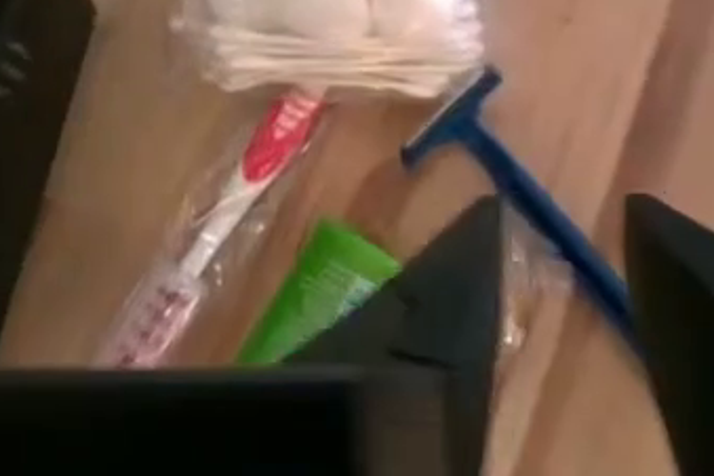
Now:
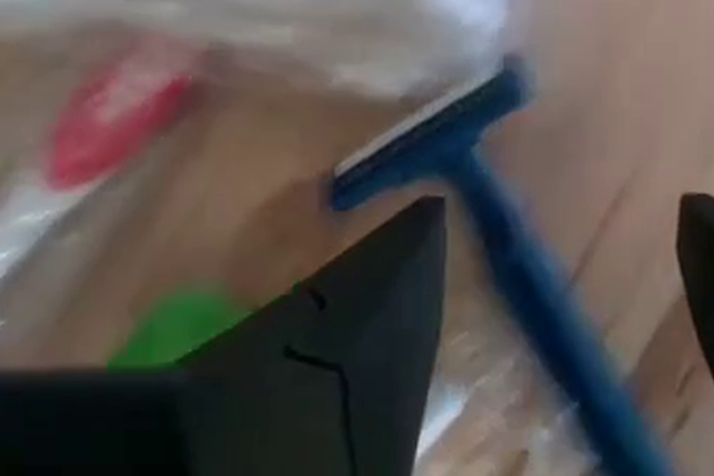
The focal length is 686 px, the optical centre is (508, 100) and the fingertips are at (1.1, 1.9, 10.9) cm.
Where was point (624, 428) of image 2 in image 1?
[599, 271]
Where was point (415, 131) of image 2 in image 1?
[444, 115]
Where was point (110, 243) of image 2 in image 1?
[283, 209]
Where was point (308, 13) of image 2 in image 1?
[385, 56]
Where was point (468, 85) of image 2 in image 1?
[470, 84]
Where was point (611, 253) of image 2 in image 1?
[567, 171]
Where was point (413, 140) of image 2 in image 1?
[443, 119]
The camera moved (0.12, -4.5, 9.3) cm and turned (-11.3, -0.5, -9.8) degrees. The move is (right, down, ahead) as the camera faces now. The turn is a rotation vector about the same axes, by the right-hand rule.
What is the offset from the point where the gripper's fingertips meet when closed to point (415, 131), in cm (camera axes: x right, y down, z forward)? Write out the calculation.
In image 1: (444, 115)
Lens distortion: small
Without the rotation = (444, 115) rotated by (11.3, 0.5, 9.8) degrees = (459, -32)
Parallax in y = -32 - 131 = -163 px
Pixels from centre = -32 - 100 = -132 px
Depth = (focal length * move down - pixels from centre * move ahead) / parallax = (686 * (-4.5) - (-132) * 9.3) / (-163) = (-3087 - (-1227.6)) / (-163) = -1859.4 / (-163) = 11.4 cm
Right of the camera = (x - centre x) * depth / focal length = (415 - 508) * 11.4 / 686 = -1.5 cm
Down from the camera = (y - centre y) * depth / focal length = (131 - 100) * 11.4 / 686 = 0.5 cm
From the fingertips = (right, down, depth) - fingertips = (-1.5, 0.5, 11.4) - (1.1, 1.9, 10.9) = (-2.6, -1.4, 0.5) cm
Would closing now pinch that exact spot? maybe
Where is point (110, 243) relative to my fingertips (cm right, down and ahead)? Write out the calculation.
In image 1: (283, 209)
Lens distortion: small
Without the rotation = (283, 209) rotated by (11.3, 0.5, 9.8) degrees = (287, 34)
Parallax in y = 34 - 243 = -209 px
Pixels from centre = 34 - 100 = -66 px
Depth = (focal length * move down - pixels from centre * move ahead) / parallax = (686 * (-4.5) - (-66) * 9.3) / (-209) = (-3087 - (-613.8)) / (-209) = -2473.2 / (-209) = 11.8 cm
Right of the camera = (x - centre x) * depth / focal length = (110 - 508) * 11.8 / 686 = -6.8 cm
Down from the camera = (y - centre y) * depth / focal length = (243 - 100) * 11.8 / 686 = 2.5 cm
From the fingertips = (right, down, depth) - fingertips = (-6.8, 2.5, 11.8) - (1.1, 1.9, 10.9) = (-7.9, 0.6, 0.9) cm
Would closing now pinch that exact spot? no
